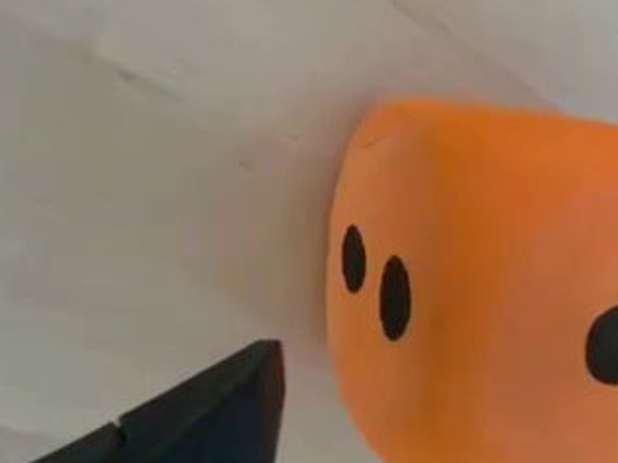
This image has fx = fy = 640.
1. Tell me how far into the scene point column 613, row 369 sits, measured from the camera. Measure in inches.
Approx. 4.6 in.
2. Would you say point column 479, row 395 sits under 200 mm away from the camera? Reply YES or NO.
YES.
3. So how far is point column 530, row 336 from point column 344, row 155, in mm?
Approx. 85 mm.
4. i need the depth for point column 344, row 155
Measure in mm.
Approx. 180 mm.
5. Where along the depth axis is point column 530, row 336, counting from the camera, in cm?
Approx. 11.1 cm.
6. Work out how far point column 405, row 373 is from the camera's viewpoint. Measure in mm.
Approx. 123 mm.
